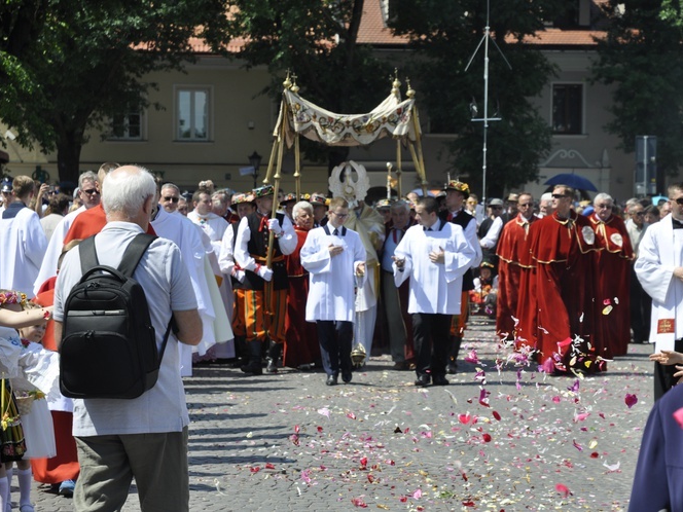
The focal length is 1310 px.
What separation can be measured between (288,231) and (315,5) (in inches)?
1013

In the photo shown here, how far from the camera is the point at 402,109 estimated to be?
17.5m

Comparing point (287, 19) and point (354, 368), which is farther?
point (287, 19)

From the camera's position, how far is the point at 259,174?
4831cm

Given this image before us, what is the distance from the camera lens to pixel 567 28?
49906 millimetres

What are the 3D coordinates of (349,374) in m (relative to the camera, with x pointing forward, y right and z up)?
(13.64, 0.08, -1.24)

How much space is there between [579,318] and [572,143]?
34.9 metres

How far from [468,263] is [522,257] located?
9.25 feet

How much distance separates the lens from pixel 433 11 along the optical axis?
41.8 m

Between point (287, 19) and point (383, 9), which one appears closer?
point (287, 19)

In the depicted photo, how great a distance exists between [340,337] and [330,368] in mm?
352

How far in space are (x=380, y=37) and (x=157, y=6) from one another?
43.0ft

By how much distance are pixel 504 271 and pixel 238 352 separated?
376 cm

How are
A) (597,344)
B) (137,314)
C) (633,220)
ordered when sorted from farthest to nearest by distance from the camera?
(633,220) → (597,344) → (137,314)

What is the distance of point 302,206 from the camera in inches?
599

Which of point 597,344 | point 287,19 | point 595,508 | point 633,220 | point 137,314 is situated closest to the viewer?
point 137,314

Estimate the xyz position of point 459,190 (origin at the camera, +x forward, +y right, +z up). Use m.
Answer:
(15.23, 1.37, 0.76)

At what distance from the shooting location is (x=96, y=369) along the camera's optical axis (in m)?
4.79

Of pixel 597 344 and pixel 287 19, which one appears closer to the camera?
pixel 597 344

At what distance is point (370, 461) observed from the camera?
902cm

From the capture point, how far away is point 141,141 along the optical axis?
48781mm

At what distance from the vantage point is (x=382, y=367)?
15656 millimetres

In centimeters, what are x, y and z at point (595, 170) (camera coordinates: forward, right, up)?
(4881, 946, 320)
